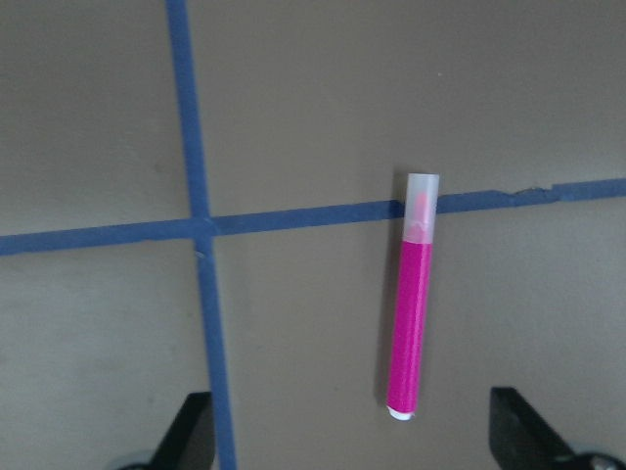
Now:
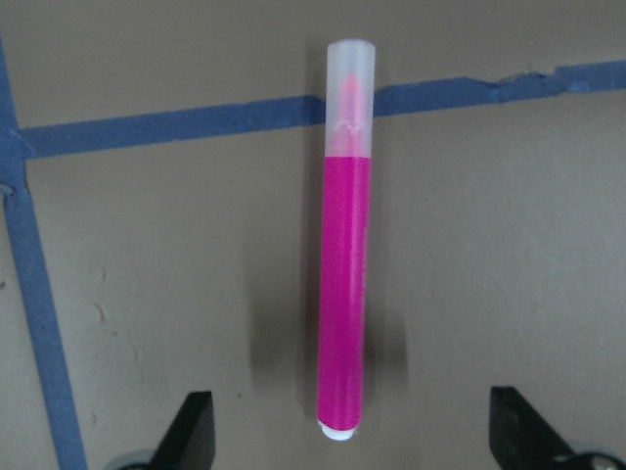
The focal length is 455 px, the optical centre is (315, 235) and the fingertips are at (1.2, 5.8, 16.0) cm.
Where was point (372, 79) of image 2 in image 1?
[436, 196]
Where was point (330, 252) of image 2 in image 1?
[403, 301]
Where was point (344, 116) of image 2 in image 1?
[418, 218]
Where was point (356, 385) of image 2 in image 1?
[415, 384]
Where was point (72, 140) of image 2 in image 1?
[243, 225]
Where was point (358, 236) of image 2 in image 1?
[422, 292]
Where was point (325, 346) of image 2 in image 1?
[396, 359]
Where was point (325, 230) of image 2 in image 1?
[400, 287]
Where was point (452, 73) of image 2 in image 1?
[485, 188]
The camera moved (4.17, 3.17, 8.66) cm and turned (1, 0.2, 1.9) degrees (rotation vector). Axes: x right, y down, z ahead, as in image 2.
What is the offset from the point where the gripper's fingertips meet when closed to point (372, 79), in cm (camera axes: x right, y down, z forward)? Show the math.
In image 1: (436, 196)
Lens distortion: small
Corrected for the turn = (436, 196) rotated by (-1, -0.2, -1.9) degrees = (433, 200)
Disparity in y = 200 - 79 = 121 px
Pixels from centre = 200 - 235 = -35 px
Depth = (focal length * move down - pixels from centre * move ahead) / disparity = (455 * 3.17 - (-35) * 8.66) / 121 = (1442.35 - (-303.1)) / 121 = 1745.45 / 121 = 14.4 cm
Right of the camera = (x - centre x) * depth / focal length = (372 - 315) * 14.4 / 455 = 1.8 cm
Down from the camera = (y - centre y) * depth / focal length = (79 - 235) * 14.4 / 455 = -4.9 cm
From the fingertips = (right, down, depth) - fingertips = (1.8, -4.9, 14.4) - (1.2, 5.8, 16.0) = (0.6, -10.7, -1.6) cm
Is that point where the fingertips would close? no
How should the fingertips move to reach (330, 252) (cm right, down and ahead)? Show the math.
In image 1: (403, 301)
Lens distortion: small
Corrected for the turn = (403, 301) rotated by (-1, -0.2, -1.9) degrees = (404, 306)
Disparity in x = 404 - 330 = 74 px
Pixels from centre = 404 - 315 = 89 px
Depth = (focal length * move right - pixels from centre * move ahead) / disparity = (455 * 4.17 - 89 * 8.66) / 74 = (1897.35 - 770.74) / 74 = 1126.61 / 74 = 15.2 cm
Right of the camera = (x - centre x) * depth / focal length = (330 - 315) * 15.2 / 455 = 0.5 cm
Down from the camera = (y - centre y) * depth / focal length = (252 - 235) * 15.2 / 455 = 0.6 cm
From the fingertips = (right, down, depth) - fingertips = (0.5, 0.6, 15.2) - (1.2, 5.8, 16.0) = (-0.7, -5.2, -0.8) cm
Is that point where the fingertips would close? no
